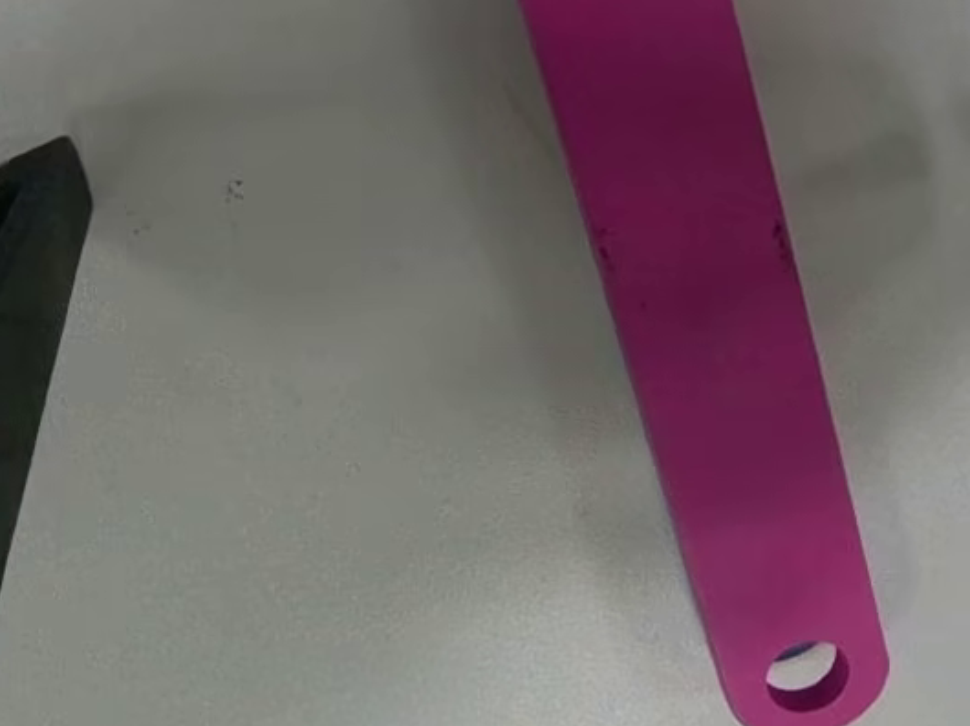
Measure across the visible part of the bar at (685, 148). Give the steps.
Real size ≈ 2.0 cm
Endpoints: (571, 177), (764, 128)
Size in the image = √((764 - 571)² + (177 - 128)²) = 199 px
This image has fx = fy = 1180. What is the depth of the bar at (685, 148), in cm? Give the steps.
Distance = focal length · real size / size in the image = 1180 · 2.0 / 199 = 11.9 cm
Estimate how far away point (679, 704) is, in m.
0.149
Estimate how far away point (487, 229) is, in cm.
13.1
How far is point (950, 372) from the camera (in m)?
0.139
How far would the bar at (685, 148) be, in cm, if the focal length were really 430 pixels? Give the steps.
Distance = focal length · real size / size in the image = 430 · 2.0 / 199 = 4.3 cm
